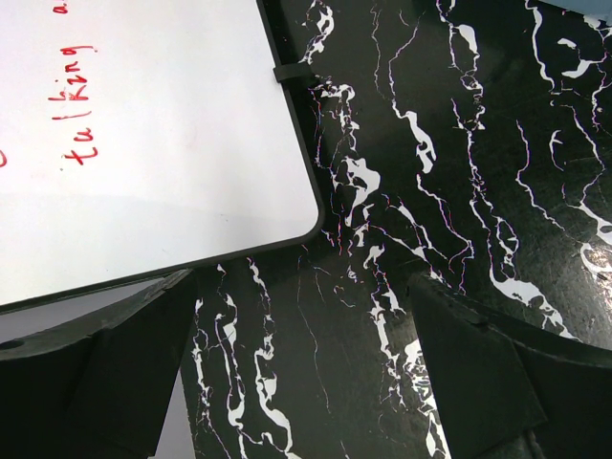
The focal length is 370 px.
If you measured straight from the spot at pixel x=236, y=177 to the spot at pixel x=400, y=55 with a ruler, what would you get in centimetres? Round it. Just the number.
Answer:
16
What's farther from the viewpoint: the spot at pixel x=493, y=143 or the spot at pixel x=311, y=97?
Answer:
spot at pixel x=311, y=97
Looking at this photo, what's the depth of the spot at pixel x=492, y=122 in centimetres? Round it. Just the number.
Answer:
27
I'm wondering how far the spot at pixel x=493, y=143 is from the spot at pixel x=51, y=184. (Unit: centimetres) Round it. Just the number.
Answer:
32
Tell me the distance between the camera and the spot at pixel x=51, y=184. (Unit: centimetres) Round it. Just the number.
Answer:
26
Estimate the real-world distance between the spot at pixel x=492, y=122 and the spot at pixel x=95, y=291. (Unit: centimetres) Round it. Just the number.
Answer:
30
